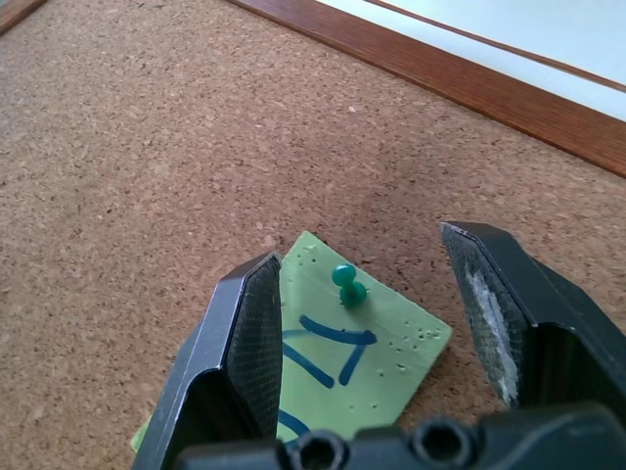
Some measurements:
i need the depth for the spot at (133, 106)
16.3 centimetres
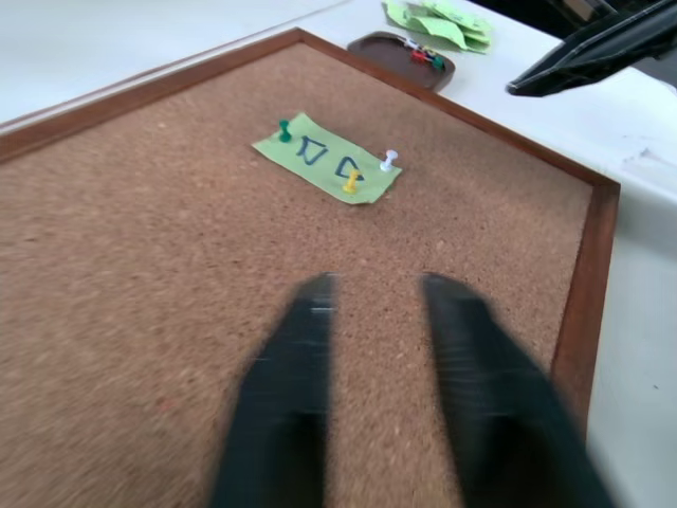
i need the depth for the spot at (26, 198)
18.5 centimetres
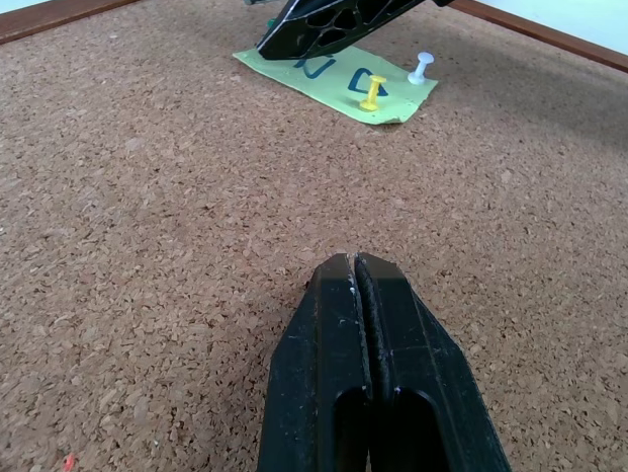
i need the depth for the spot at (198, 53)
17.1 centimetres
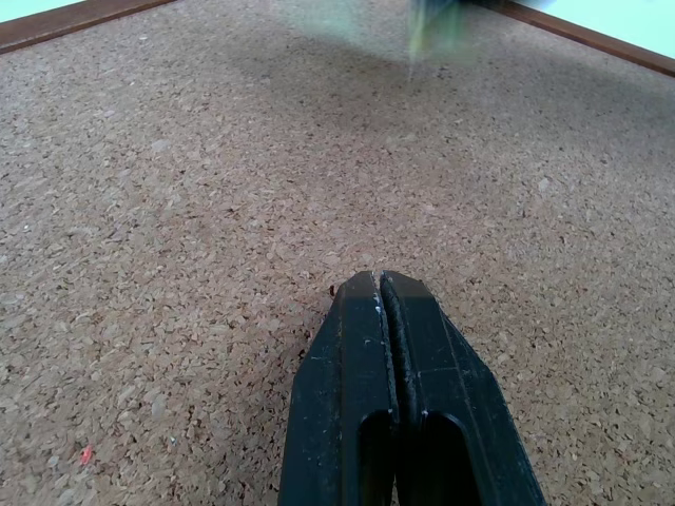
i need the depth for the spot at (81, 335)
9.3 centimetres
